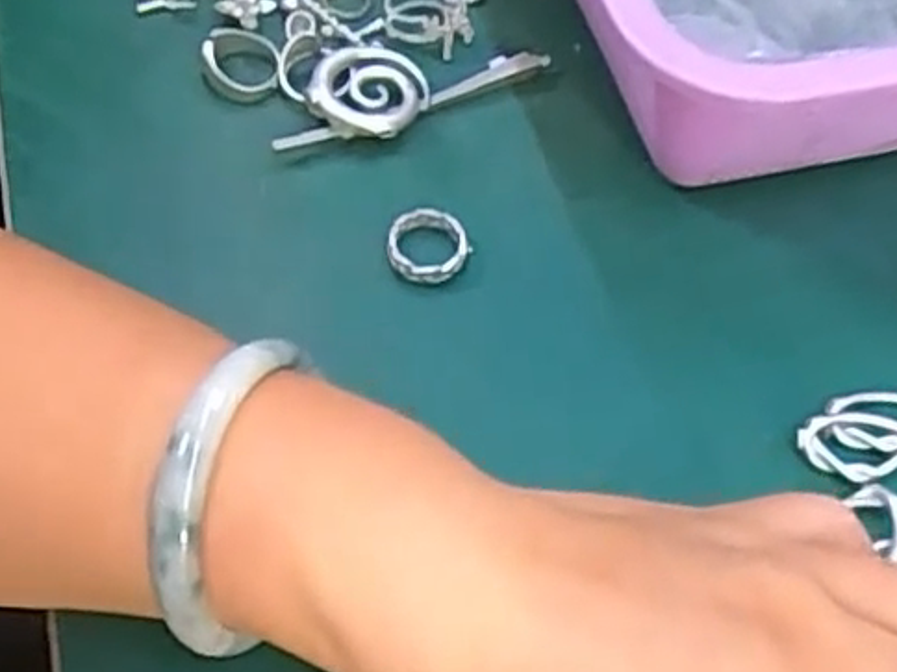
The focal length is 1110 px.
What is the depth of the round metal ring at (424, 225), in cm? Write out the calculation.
Endpoints: (384, 247), (472, 247)
Real size ≈ 2.7 cm
Size in the image = 472 - 384 = 88 px
Distance from the camera = focal length × real size / size in the image = 1110 × 2.7 / 88 = 34.1 cm
